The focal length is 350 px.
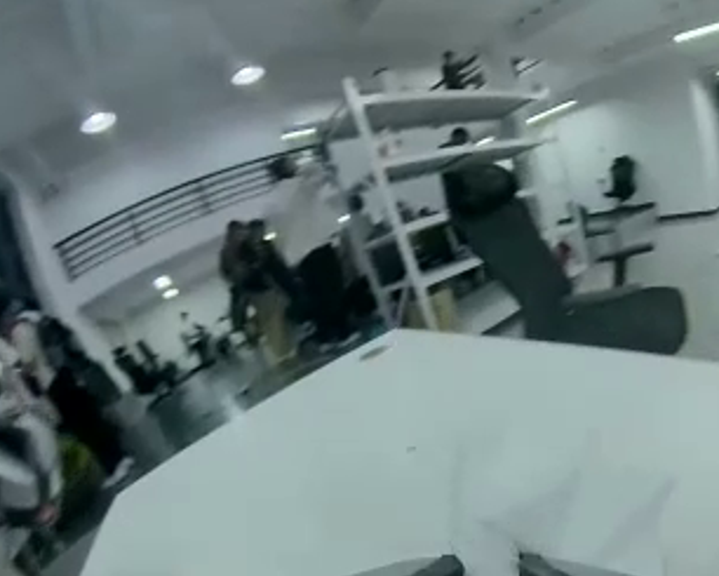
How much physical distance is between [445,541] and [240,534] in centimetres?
20.2

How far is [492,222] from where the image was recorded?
4.008 ft

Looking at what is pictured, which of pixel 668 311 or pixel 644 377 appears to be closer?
pixel 644 377

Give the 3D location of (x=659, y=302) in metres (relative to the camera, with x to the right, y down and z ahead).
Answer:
(0.961, -0.010, 0.912)

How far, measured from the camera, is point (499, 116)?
3279mm

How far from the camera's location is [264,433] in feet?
1.623

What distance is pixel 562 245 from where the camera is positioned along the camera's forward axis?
11.264 ft

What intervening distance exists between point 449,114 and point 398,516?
319.5cm

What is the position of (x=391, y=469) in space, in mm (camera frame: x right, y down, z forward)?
(19, 143, 264)

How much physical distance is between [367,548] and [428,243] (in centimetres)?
334.8

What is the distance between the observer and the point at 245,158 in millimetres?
7871

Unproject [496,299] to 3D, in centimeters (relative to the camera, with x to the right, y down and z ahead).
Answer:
(117.3, 6.8, 298.0)

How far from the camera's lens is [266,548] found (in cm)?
23.7

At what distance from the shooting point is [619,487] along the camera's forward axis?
0.134m

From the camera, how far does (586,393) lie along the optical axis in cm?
23.3

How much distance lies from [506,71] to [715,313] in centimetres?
309.2

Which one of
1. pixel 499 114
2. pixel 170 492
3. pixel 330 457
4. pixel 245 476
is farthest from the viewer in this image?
pixel 499 114

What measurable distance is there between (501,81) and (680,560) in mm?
4208

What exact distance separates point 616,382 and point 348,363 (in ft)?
1.581

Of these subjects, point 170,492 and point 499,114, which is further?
point 499,114

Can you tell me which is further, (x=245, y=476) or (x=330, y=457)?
(x=245, y=476)

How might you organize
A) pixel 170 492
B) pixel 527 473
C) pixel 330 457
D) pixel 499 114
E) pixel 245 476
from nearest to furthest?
pixel 527 473 < pixel 330 457 < pixel 245 476 < pixel 170 492 < pixel 499 114

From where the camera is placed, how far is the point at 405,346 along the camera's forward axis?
0.588m
